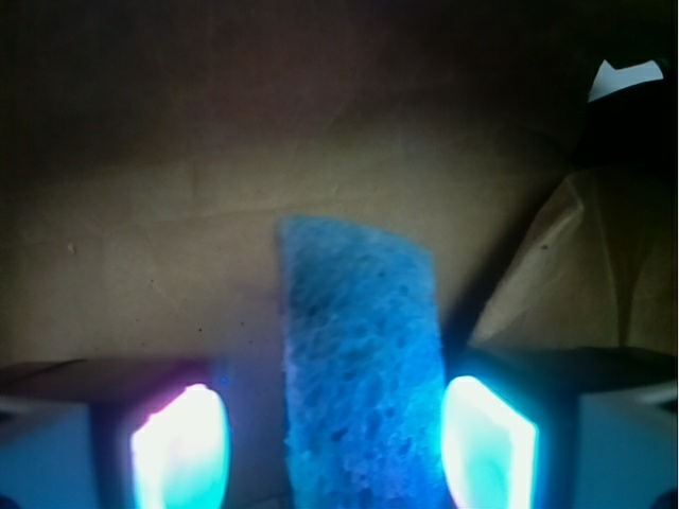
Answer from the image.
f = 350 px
measured depth of point (410, 76) ... 2.6 inches
camera-to-point (262, 409) distance ... 2.6 inches
distance point (410, 76) to point (377, 36) ... 0.4 inches
camera range to point (261, 436) ... 2.6 inches
point (377, 36) distance from lens ... 2.4 inches
est. distance point (262, 409) to point (519, 67) ... 3.4 inches
depth reading for point (519, 67) ... 2.7 inches
